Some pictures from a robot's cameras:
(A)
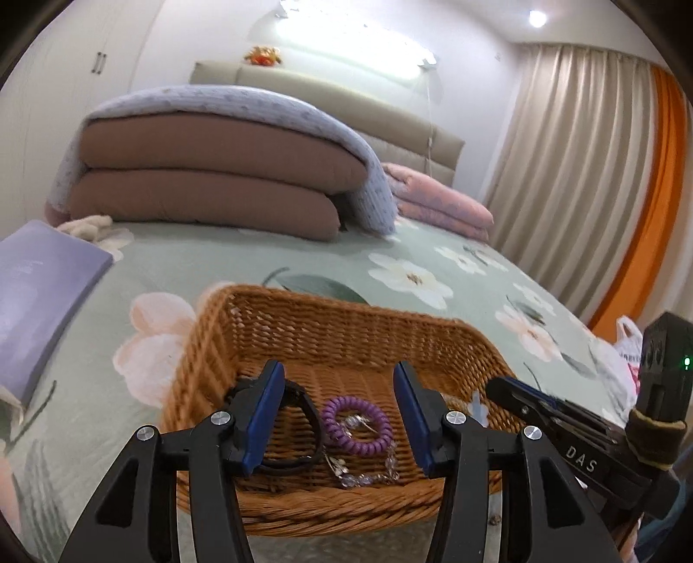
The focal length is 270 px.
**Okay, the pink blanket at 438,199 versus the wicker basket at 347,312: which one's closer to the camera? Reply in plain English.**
Looking at the pink blanket at 438,199 and the wicker basket at 347,312, what sits nearer the lens is the wicker basket.

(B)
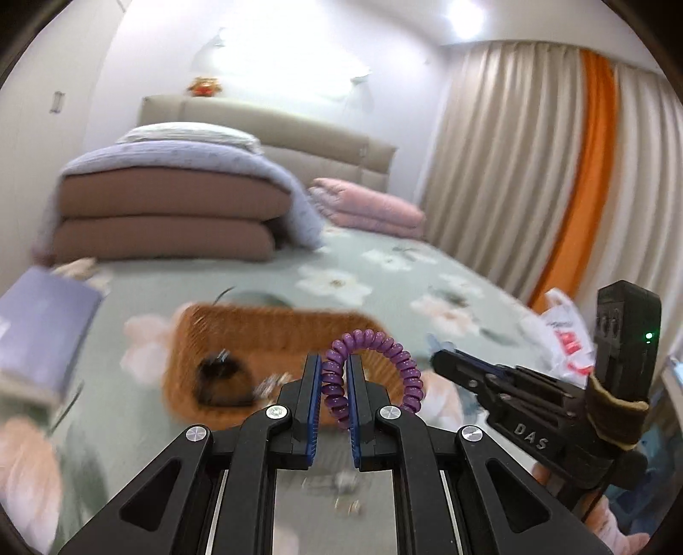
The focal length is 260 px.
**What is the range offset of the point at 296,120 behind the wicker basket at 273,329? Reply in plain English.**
The point at 296,120 sits deeper in the scene than the wicker basket at 273,329, by 1094 mm.

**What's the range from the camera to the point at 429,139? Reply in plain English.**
The depth of the point at 429,139 is 2097 mm.

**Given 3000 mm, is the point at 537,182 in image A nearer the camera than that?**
yes

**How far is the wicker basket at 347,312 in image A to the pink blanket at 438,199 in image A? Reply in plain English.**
Between the wicker basket at 347,312 in image A and the pink blanket at 438,199 in image A, the distance is 1124 mm.

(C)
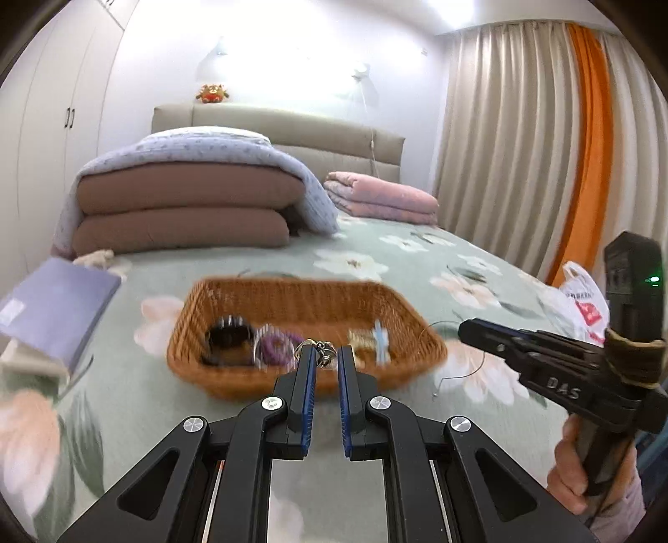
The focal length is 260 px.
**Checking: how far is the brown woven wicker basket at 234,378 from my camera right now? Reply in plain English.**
The estimated depth of the brown woven wicker basket at 234,378 from the camera is 188 mm.

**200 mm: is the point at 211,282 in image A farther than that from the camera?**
yes

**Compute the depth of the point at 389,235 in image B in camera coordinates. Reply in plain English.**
In camera coordinates, the point at 389,235 in image B has a depth of 1479 mm.

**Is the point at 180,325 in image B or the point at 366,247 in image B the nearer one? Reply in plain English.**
Between the point at 180,325 in image B and the point at 366,247 in image B, the one closer to the camera is the point at 180,325 in image B.

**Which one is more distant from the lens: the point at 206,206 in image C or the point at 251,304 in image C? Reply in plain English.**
In terms of distance to the camera, between the point at 206,206 in image C and the point at 251,304 in image C the larger belongs to the point at 206,206 in image C.

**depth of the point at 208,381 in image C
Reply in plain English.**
The camera is separated from the point at 208,381 in image C by 181 mm.

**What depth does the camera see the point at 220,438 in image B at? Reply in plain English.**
The estimated depth of the point at 220,438 in image B from the camera is 66 mm.

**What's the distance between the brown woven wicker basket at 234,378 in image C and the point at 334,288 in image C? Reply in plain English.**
The estimated distance from the point at 334,288 in image C to the brown woven wicker basket at 234,378 in image C is 222 mm.

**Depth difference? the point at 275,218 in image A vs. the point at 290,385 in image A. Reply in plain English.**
The front-to-back separation from the point at 290,385 in image A back to the point at 275,218 in image A is 338 mm.

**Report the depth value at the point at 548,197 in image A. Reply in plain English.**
By my estimate, the point at 548,197 in image A is 1336 mm from the camera.

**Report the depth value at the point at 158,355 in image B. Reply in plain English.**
The camera is separated from the point at 158,355 in image B by 294 mm.

